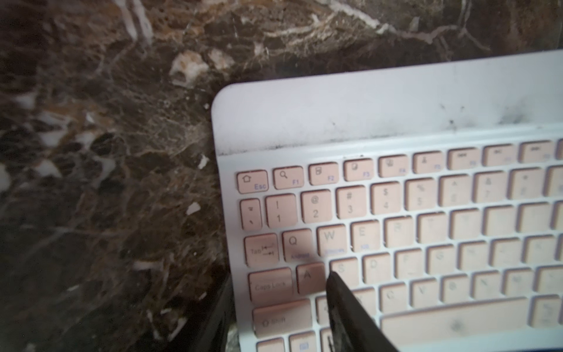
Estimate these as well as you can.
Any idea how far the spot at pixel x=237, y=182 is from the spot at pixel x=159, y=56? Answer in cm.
about 5.7 cm

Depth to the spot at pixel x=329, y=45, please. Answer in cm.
about 9.9 cm

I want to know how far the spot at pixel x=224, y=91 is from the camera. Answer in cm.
about 7.8 cm

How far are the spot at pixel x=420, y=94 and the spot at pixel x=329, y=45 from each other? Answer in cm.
about 4.8 cm

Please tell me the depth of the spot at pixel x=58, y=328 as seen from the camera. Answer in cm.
about 7.3 cm

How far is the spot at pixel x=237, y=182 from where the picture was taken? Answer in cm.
about 8.2 cm

